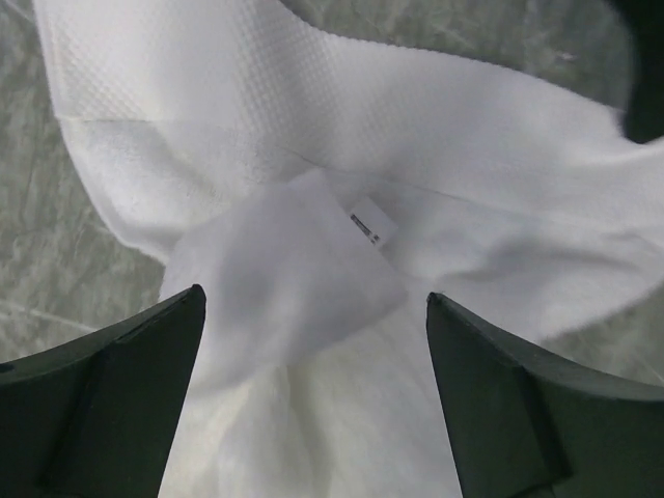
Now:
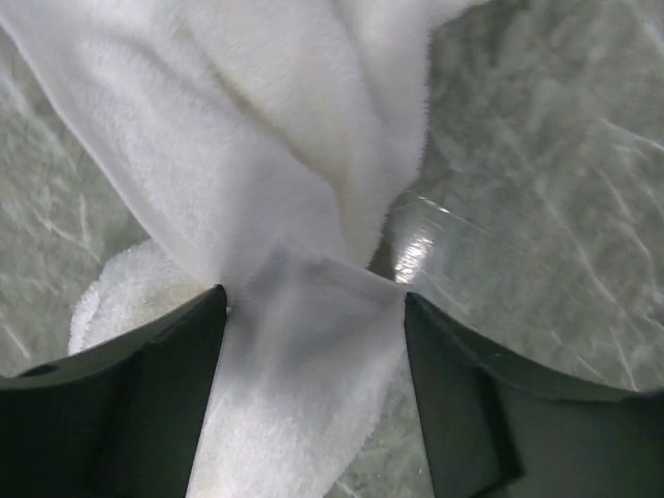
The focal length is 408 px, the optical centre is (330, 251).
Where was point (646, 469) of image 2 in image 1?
on the gripper
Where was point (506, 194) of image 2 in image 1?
out of view
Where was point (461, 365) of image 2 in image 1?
on the gripper
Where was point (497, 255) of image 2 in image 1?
out of view
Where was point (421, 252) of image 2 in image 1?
out of view
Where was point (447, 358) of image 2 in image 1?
on the gripper
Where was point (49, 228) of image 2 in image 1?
out of view
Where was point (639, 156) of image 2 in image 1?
out of view
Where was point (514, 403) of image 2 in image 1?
on the gripper
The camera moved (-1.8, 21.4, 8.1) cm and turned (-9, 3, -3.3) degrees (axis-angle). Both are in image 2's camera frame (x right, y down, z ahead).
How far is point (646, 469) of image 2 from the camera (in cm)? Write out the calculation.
In image 1: it moves with the camera, so can't triangulate
Depth ≈ 4.0 cm
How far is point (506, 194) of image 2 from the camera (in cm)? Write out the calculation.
In image 1: out of view, so can't triangulate
Depth ≈ 21.2 cm
